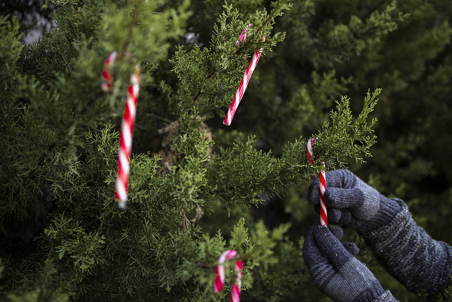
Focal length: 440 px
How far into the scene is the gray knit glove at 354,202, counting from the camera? 637 millimeters.
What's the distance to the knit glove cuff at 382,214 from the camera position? 668 millimeters.
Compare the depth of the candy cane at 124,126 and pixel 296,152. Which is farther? Pixel 296,152.
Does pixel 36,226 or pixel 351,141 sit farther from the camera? Pixel 36,226.
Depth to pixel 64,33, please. 580 millimeters.
